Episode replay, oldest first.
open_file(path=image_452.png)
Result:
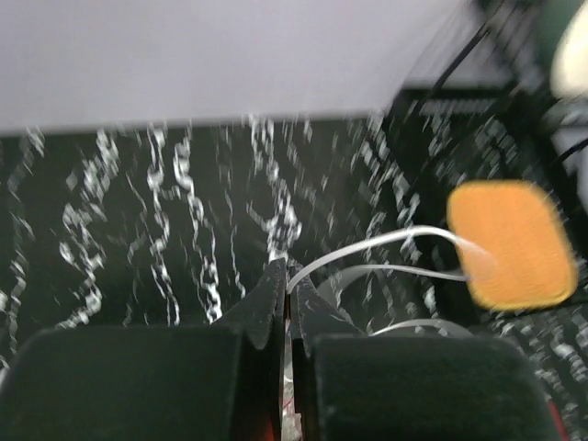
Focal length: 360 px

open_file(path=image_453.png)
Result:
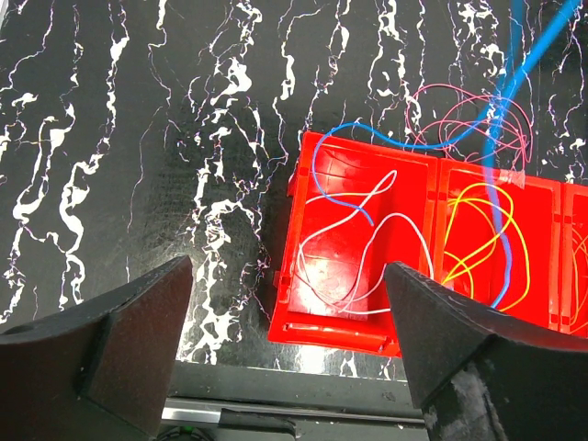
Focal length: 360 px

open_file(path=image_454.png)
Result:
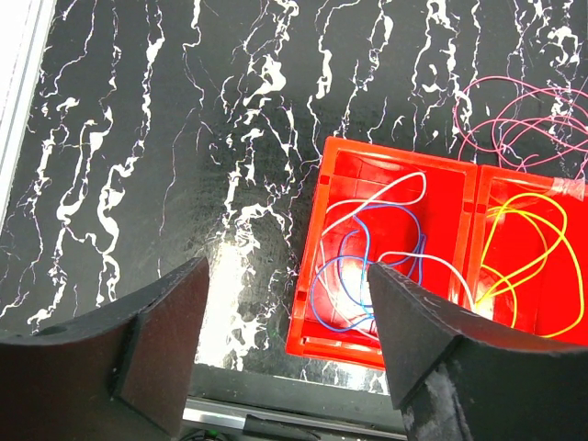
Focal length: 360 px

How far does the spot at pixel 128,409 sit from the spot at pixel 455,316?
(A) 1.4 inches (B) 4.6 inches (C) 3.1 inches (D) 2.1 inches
C
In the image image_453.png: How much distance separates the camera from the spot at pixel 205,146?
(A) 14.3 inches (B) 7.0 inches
A
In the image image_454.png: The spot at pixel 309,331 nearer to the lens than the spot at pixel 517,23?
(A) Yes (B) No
A
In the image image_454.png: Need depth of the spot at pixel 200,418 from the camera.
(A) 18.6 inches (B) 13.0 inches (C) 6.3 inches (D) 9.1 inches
B
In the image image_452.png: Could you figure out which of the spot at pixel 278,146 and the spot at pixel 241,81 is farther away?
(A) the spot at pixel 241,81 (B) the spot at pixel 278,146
B
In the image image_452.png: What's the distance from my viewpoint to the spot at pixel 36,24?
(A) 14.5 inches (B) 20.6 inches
A
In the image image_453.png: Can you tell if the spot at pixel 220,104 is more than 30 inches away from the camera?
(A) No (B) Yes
A
